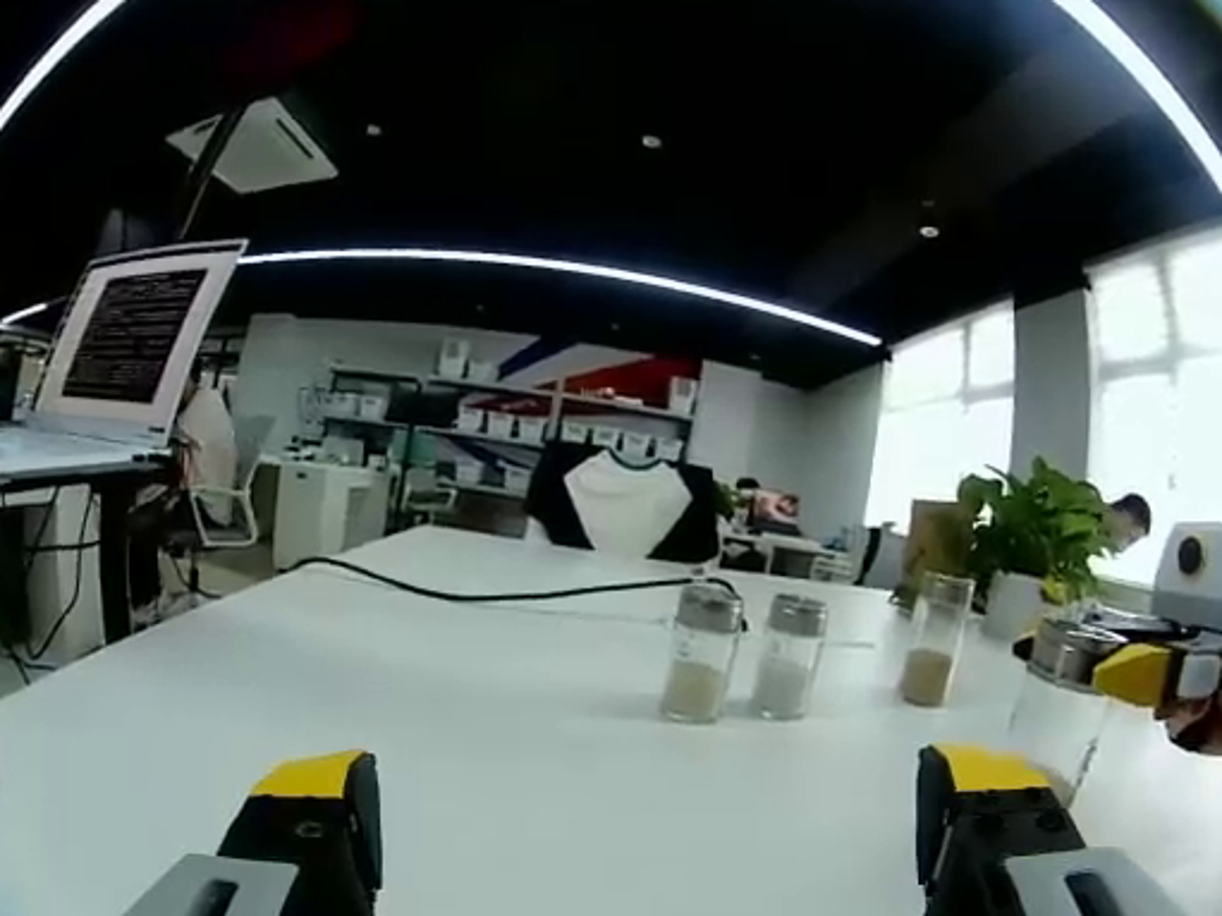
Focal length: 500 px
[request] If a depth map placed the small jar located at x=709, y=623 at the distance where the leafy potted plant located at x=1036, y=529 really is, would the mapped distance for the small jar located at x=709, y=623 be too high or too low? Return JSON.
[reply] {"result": "too high"}
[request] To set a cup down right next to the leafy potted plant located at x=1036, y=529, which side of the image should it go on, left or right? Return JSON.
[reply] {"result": "right"}
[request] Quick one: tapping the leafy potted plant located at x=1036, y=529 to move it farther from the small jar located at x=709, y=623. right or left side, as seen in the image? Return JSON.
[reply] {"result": "left"}
